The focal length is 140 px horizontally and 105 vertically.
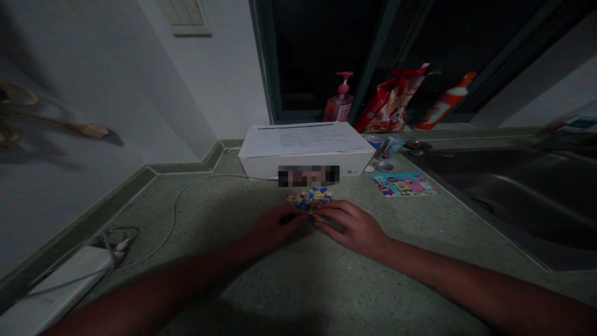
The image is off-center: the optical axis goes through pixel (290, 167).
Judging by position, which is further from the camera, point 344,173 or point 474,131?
point 474,131

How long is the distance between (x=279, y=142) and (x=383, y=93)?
437mm

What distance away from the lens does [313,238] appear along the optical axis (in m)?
0.305

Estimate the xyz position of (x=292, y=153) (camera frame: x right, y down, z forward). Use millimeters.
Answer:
(4, -46, 366)

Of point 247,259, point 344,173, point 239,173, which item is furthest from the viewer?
point 239,173

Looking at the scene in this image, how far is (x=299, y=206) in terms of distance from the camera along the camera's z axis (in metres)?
0.361

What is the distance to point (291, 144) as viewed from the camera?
1.296 ft

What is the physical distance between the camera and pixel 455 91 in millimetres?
479

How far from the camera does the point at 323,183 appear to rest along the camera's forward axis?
40.1 centimetres

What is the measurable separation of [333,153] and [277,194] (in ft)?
0.680

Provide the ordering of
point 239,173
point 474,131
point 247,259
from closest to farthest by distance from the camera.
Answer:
point 247,259, point 239,173, point 474,131

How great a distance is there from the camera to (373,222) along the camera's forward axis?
0.831 ft

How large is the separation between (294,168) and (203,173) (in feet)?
1.017

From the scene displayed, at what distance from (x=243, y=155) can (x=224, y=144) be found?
0.959 ft

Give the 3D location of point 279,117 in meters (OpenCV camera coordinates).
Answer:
(-0.051, -0.286, 0.634)

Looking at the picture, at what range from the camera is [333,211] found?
0.255 m

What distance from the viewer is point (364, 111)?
564 mm

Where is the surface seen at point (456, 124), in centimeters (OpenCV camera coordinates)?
(74.2, -25.3, 64.4)

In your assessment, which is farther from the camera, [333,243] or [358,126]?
[358,126]

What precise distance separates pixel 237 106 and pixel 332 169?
0.448 m

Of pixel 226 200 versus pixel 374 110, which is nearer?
pixel 226 200

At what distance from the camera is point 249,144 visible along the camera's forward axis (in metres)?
0.399

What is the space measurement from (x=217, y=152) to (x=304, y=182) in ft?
1.199
